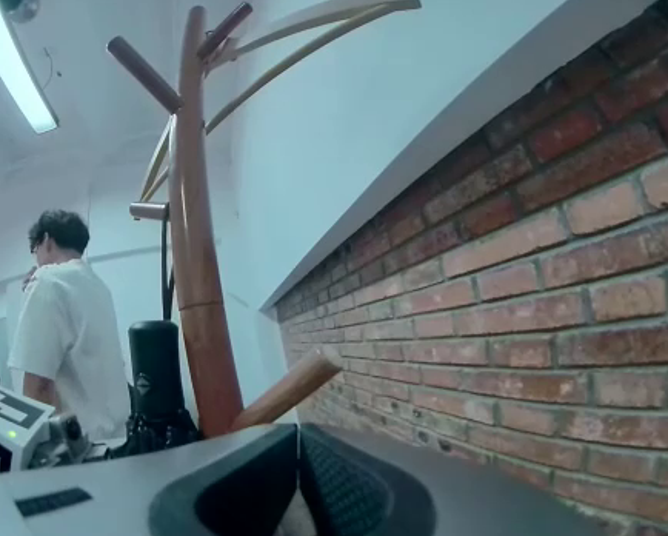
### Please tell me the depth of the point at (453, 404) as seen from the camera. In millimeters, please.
About 439 millimeters from the camera.

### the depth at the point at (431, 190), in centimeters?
Around 47.7 centimeters.

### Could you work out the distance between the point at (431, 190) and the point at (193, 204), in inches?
About 18.1 inches.

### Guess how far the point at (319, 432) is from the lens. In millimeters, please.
Its depth is about 85 millimeters.

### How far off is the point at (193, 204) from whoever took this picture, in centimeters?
Roughly 15.4 centimeters from the viewpoint.

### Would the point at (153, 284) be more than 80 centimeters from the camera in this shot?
Yes.

